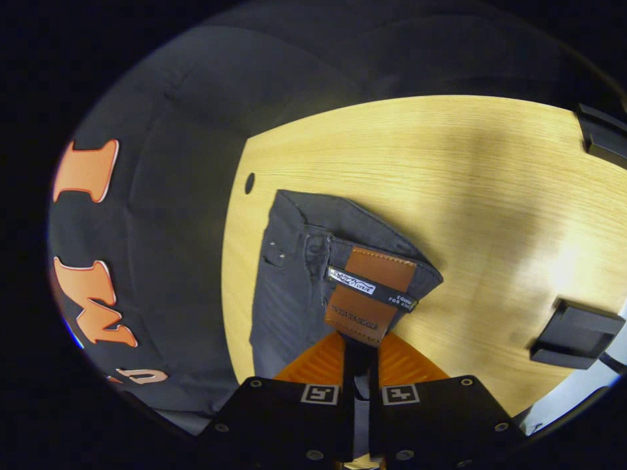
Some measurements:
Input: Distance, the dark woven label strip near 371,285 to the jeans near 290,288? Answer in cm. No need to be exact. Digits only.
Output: 20
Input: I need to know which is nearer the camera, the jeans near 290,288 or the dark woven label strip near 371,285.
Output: dark woven label strip
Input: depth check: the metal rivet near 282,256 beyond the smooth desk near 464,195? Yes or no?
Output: Yes.
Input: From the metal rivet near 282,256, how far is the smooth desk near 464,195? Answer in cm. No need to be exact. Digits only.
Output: 26
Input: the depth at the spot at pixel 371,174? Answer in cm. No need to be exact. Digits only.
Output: 22
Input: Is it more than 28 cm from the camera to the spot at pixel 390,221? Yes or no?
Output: No.
